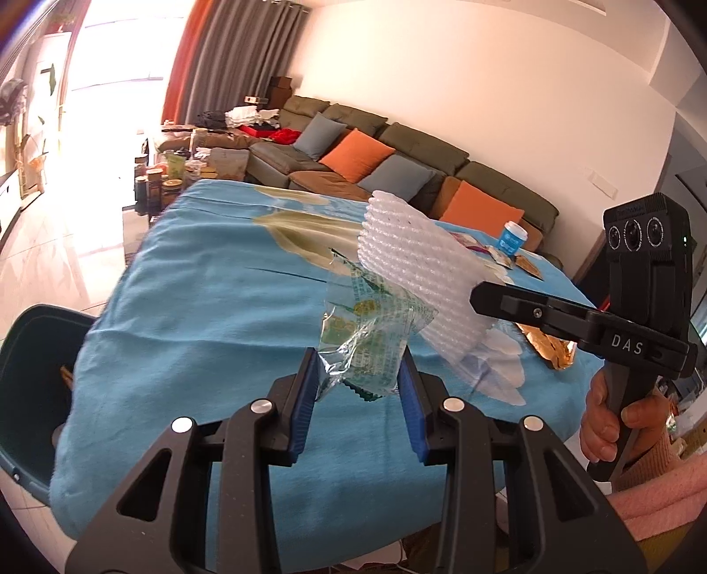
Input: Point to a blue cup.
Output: (513, 236)
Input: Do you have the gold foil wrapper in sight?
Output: Yes
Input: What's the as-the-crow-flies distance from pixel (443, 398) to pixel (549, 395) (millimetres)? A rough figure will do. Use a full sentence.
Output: distance from pixel (443, 398) to pixel (549, 395) is roughly 235 mm
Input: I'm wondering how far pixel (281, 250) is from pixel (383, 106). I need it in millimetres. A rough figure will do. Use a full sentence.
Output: Going straight from pixel (383, 106) to pixel (281, 250) covers 2380 mm.
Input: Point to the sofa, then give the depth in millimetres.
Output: (425, 145), 1745 mm
